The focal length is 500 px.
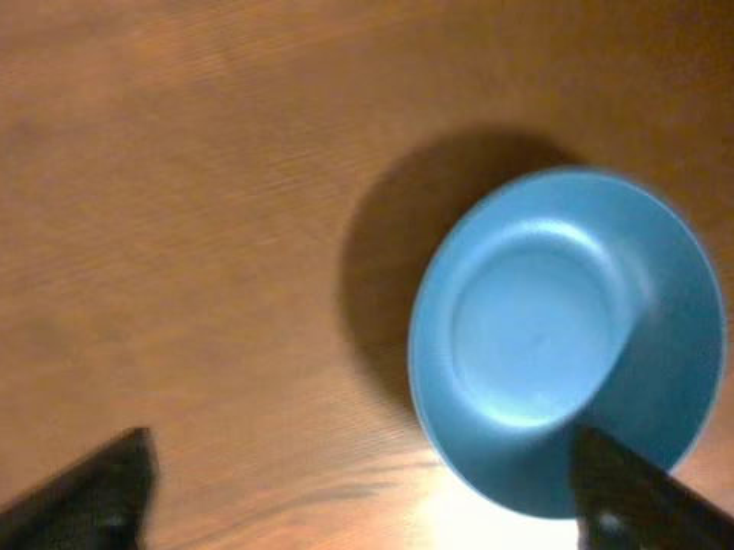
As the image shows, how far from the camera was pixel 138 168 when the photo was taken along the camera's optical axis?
0.28 m

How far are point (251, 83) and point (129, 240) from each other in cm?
11.6

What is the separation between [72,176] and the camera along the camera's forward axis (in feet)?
0.88

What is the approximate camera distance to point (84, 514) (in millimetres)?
70

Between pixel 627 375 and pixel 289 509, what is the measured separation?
0.784 feet

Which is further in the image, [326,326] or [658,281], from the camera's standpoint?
[658,281]

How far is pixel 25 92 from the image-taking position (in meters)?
0.26

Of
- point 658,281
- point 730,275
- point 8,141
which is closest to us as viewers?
point 8,141

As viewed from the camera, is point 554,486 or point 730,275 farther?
point 730,275

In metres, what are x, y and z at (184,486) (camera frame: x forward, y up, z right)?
(0.286, -0.124, -0.107)

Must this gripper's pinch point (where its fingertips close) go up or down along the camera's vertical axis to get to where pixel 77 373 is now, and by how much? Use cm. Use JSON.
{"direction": "down", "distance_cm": 2.1}

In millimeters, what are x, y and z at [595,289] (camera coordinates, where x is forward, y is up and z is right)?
(338, -10, 154)

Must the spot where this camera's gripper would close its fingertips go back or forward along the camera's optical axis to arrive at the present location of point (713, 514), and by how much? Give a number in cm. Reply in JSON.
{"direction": "back", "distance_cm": 3.3}

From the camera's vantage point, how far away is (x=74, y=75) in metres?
0.27

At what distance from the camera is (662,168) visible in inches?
13.76

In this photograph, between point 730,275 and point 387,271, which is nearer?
point 387,271

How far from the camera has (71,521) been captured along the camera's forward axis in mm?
67

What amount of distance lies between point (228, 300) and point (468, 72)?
20.7 centimetres

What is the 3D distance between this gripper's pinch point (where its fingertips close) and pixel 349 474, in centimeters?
23.0

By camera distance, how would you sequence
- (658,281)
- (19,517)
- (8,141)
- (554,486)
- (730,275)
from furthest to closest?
(730,275) > (658,281) > (554,486) > (8,141) > (19,517)

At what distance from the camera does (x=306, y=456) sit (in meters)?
0.30

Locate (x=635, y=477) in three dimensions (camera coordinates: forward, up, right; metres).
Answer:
(0.072, -0.029, 0.039)

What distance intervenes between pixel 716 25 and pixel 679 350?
0.23 m

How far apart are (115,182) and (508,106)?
245 mm

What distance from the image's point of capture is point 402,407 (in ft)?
1.03

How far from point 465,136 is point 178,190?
0.589 feet

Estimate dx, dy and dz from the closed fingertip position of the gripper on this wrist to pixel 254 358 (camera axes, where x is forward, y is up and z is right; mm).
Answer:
(198, -15, -63)
